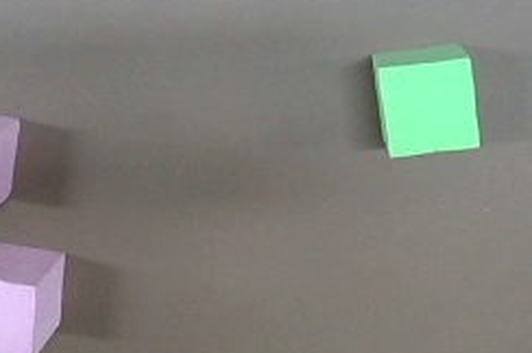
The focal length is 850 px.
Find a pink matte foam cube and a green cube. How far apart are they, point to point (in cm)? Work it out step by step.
Pink matte foam cube: at (5, 288), depth ≈ 57.2 cm
Green cube: at (426, 94), depth ≈ 53.6 cm
Difference across the image ≈ 31.2 cm
Depth difference = 57.2 - 53.6 = 3.6 cm
Distance = √(difference across the image² + depth difference²) = √(31.2² + 3.6²) = 31.4 cm
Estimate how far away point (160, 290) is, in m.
0.632
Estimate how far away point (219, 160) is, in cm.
61.1
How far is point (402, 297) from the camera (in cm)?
62.6
